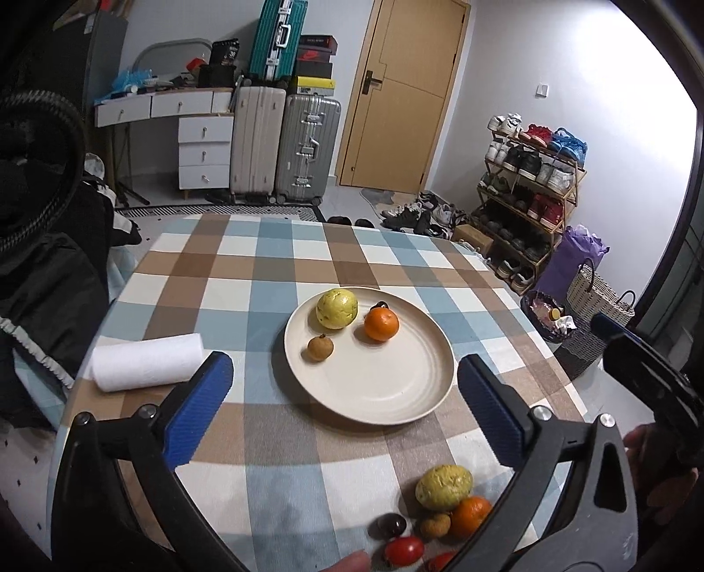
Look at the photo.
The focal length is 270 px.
Q1. The green bumpy fruit near <335, 310> width?
A1. Approx. 5.7 centimetres.

Q2. what depth is the green bumpy fruit near <335, 310> at
A2. Approx. 35.6 centimetres.

Q3. Depth estimate for the plate, please.
A3. Approx. 33.3 centimetres.

